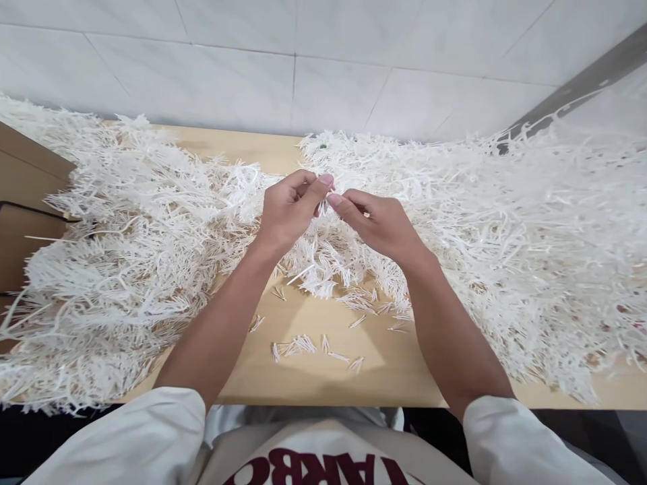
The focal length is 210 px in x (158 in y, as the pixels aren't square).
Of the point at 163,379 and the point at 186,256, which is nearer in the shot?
the point at 163,379

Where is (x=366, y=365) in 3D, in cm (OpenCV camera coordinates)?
(6.0, 23.1, 31.1)

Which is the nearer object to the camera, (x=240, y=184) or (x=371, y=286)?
(x=240, y=184)

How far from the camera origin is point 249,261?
225 mm

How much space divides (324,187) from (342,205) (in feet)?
0.109

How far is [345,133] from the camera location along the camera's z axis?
0.453 meters

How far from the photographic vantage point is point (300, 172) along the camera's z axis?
0.735 feet

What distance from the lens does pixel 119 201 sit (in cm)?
29.4

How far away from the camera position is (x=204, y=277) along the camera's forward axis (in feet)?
1.010

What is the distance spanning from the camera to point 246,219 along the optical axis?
315 millimetres

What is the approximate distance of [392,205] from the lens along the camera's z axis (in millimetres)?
221

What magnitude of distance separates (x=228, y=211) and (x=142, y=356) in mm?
286

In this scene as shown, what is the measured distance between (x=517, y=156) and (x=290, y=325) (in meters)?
0.450

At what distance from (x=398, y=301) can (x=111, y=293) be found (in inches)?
15.75

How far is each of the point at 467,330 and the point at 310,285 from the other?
192mm

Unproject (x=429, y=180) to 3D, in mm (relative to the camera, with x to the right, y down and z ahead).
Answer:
(169, -133, 363)

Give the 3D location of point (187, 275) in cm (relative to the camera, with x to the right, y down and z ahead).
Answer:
(-20.4, 6.5, 30.0)

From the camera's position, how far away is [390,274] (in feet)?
1.155

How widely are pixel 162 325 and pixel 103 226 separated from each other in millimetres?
235

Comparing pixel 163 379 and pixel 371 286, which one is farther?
pixel 371 286

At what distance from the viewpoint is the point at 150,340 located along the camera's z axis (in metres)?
0.273
